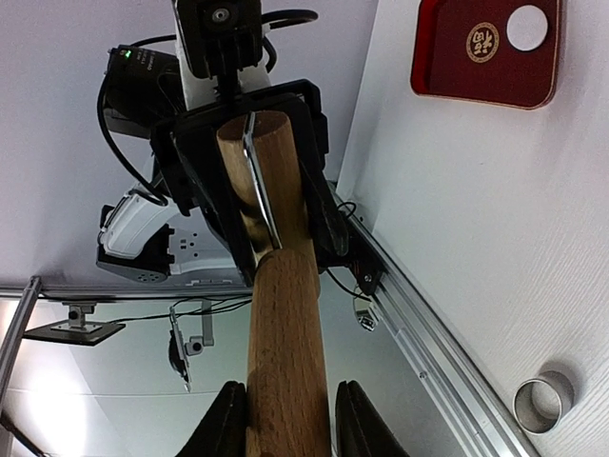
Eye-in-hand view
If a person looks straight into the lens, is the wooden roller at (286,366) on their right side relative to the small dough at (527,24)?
yes
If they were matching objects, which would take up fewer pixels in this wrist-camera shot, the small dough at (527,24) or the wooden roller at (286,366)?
the small dough
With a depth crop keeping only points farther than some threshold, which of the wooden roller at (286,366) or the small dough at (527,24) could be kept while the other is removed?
the small dough
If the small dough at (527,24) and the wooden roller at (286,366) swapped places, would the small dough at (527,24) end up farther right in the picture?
no
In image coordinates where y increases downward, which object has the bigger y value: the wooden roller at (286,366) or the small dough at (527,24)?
the wooden roller
